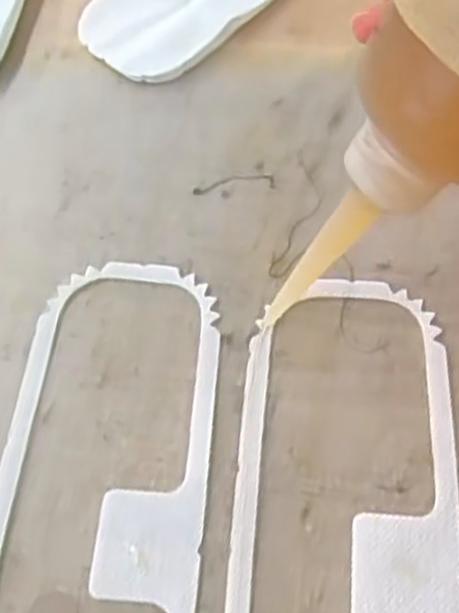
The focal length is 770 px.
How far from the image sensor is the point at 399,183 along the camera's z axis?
218 millimetres

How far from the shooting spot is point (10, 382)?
268mm

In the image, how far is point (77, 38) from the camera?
0.345 meters

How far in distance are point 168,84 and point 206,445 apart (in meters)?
0.161

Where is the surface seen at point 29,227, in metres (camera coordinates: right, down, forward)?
(-0.078, -0.031, 0.300)

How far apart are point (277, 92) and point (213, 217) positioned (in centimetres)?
6.8

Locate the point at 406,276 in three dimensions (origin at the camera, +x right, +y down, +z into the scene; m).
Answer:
(0.065, -0.011, 0.279)

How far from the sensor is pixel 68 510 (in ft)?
0.806

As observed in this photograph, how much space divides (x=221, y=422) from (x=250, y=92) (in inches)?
5.84

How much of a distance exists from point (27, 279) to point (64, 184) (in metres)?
0.046

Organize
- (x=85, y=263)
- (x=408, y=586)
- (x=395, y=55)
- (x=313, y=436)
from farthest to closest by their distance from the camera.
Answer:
(x=85, y=263) → (x=313, y=436) → (x=408, y=586) → (x=395, y=55)

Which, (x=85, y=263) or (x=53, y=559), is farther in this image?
(x=85, y=263)

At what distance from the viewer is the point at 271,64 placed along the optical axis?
33.4cm

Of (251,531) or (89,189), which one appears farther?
(89,189)

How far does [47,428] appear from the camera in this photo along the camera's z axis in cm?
25.9

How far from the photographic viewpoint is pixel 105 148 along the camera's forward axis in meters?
0.316

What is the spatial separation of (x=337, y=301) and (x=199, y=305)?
5.0cm

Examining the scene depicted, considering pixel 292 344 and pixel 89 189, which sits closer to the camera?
pixel 292 344

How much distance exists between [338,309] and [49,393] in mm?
105

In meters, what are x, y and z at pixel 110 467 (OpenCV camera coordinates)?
(-0.038, 0.052, 0.252)

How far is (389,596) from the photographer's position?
22.8 cm

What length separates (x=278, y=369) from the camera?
265 mm

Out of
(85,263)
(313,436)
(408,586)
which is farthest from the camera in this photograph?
(85,263)
